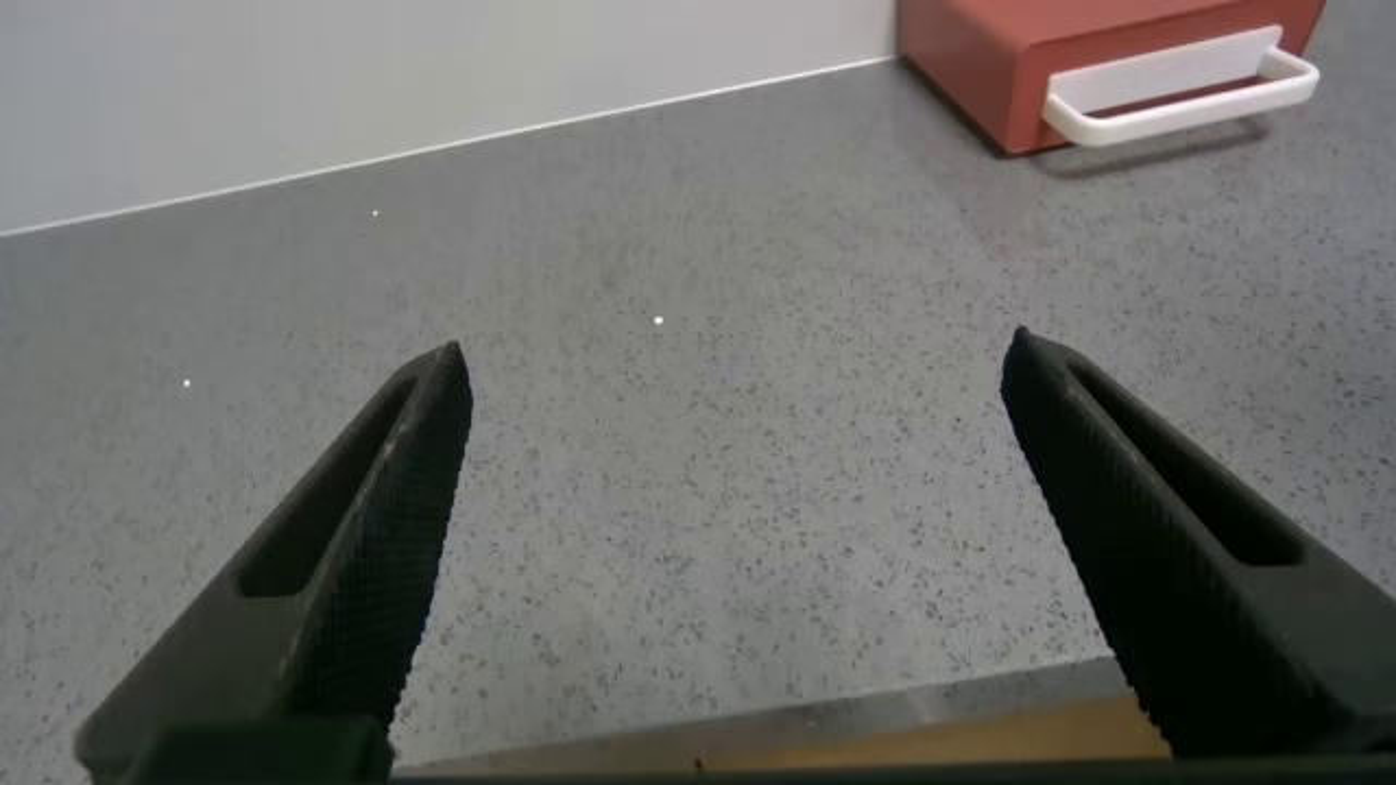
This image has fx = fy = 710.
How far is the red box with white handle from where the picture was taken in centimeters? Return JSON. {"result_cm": 44.8}
